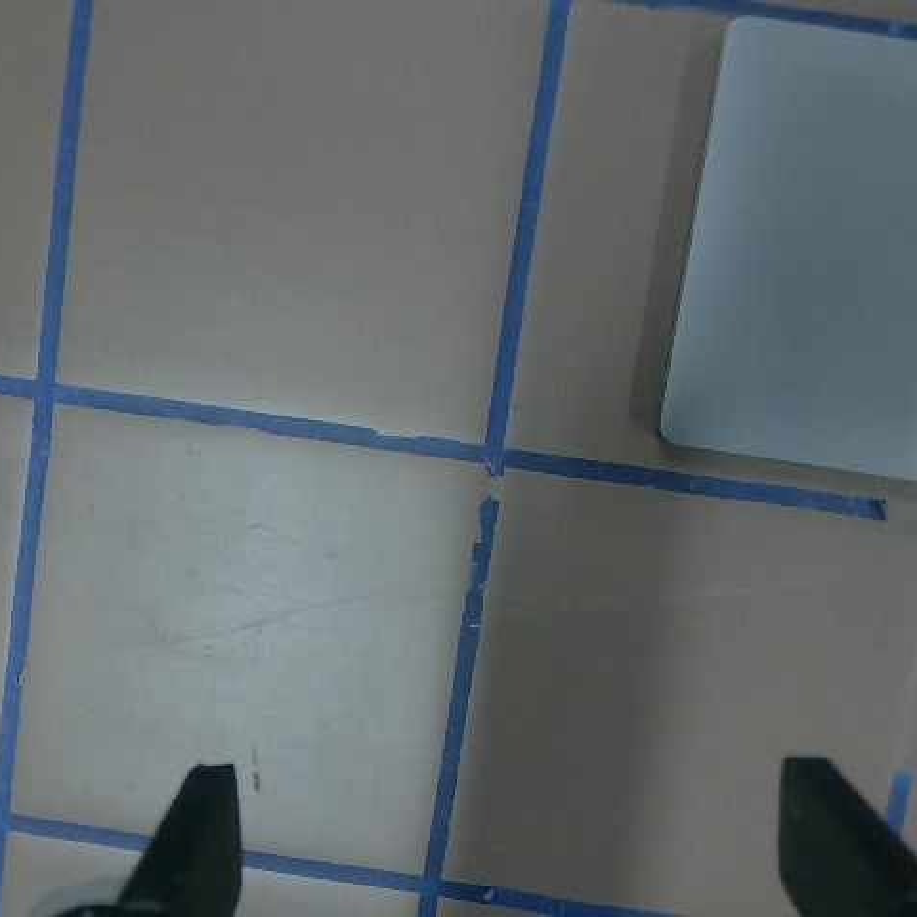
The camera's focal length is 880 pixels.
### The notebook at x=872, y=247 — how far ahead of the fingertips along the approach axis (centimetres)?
29.1 centimetres

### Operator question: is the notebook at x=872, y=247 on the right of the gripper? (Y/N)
Y

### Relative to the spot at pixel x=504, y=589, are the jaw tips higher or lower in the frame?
lower

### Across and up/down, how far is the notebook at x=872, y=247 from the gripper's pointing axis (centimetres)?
right 20.4 centimetres, up 13.4 centimetres

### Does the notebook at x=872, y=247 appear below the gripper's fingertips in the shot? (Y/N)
N

